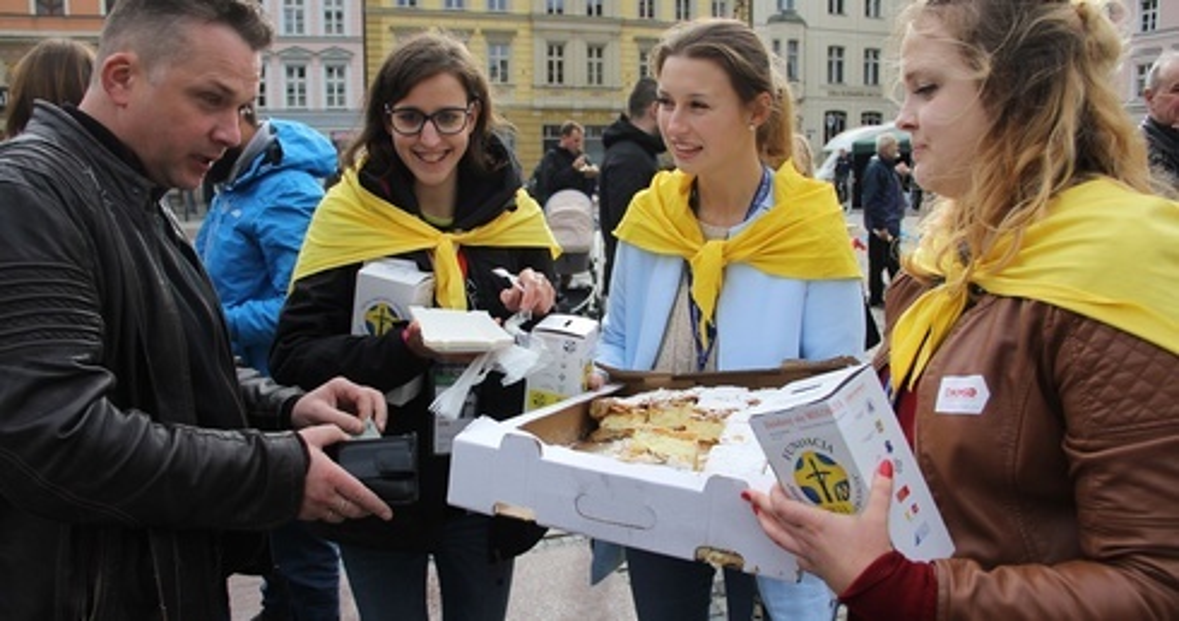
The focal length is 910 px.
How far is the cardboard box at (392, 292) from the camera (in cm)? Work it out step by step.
Edge pixels: (353, 297), (433, 297)
True size ≈ 20.4 cm
Apparent size = 433 − 353 = 80 px
Depth = focal length × true size ÷ apparent size = 910 × 20.4 ÷ 80 = 232.1 cm
